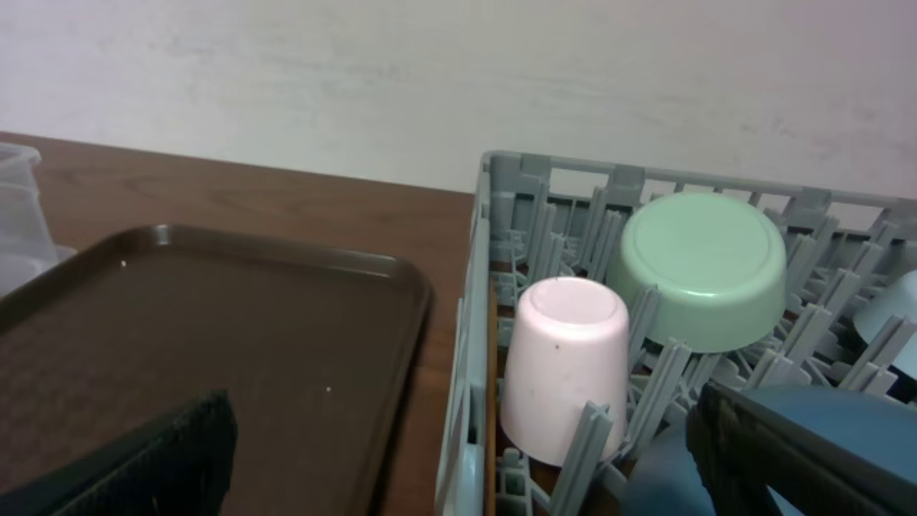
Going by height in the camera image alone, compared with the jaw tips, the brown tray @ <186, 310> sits higher.
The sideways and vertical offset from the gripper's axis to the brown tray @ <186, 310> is 21.3cm to the left and 12.0cm down.
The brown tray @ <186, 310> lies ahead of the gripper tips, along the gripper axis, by 24.2cm.
